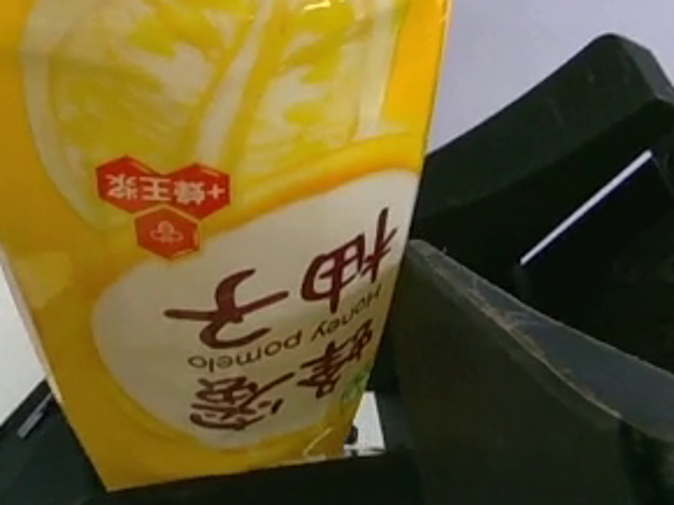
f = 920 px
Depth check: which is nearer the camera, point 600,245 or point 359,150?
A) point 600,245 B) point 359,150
B
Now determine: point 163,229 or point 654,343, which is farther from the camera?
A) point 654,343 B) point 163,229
A
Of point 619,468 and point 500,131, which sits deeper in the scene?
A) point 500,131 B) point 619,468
A
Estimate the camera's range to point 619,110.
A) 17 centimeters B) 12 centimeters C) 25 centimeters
A
